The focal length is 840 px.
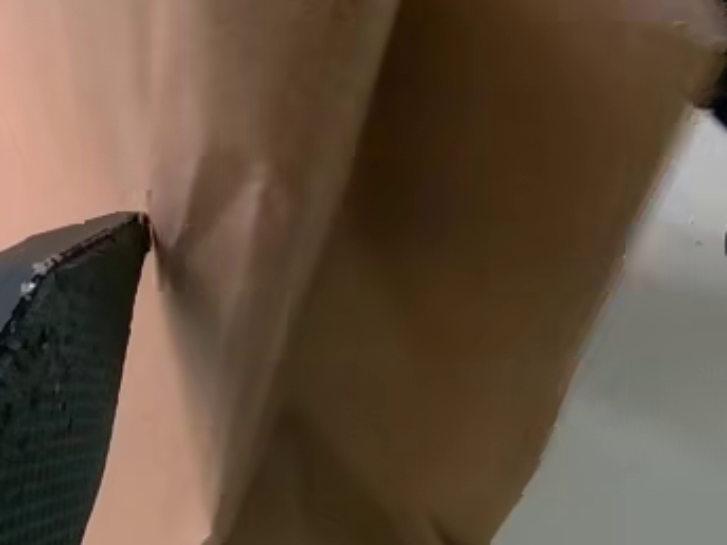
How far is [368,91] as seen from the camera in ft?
0.26

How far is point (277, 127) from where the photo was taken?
0.255ft

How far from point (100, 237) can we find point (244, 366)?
0.02m

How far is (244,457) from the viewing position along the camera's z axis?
0.10 meters

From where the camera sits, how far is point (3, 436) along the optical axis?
65 mm

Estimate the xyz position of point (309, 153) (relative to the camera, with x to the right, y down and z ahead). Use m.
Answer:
(-0.005, -0.012, 0.079)

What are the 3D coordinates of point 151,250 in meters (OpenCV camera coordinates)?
(-0.025, -0.003, 0.098)

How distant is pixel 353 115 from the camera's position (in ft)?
0.26

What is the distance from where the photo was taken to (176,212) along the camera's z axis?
0.09m

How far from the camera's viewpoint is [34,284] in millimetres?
72

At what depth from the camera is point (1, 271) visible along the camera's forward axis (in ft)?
0.24

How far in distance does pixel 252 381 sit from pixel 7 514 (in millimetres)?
34

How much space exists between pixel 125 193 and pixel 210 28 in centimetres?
4.1

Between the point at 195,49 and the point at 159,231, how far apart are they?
0.084 ft

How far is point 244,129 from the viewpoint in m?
0.08

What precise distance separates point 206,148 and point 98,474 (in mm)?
34

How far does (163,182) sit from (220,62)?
0.02m

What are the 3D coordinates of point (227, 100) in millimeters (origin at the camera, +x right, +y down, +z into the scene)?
(-13, -17, 79)
